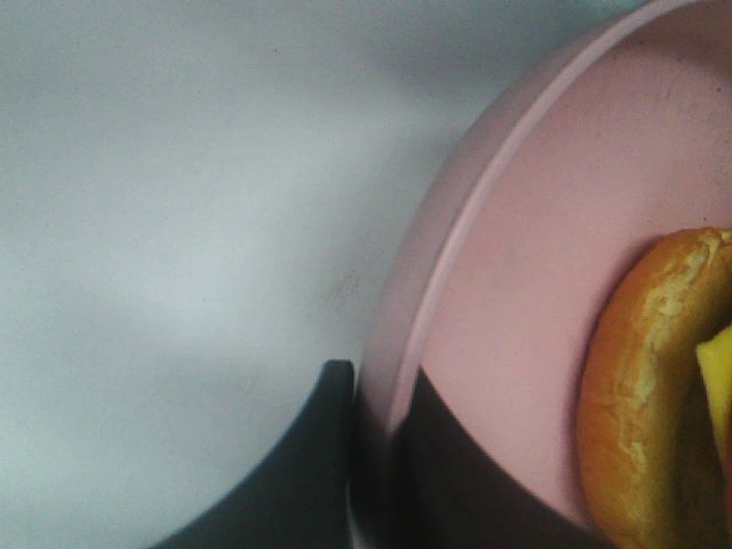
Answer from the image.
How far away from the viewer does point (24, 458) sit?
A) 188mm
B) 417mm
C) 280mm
A) 188mm
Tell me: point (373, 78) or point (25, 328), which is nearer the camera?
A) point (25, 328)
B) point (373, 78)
A) point (25, 328)
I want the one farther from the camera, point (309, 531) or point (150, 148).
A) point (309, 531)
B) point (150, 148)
B) point (150, 148)
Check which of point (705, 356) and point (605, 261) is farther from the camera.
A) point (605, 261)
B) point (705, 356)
A) point (605, 261)
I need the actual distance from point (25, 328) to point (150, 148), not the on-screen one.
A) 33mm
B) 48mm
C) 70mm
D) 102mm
C) 70mm
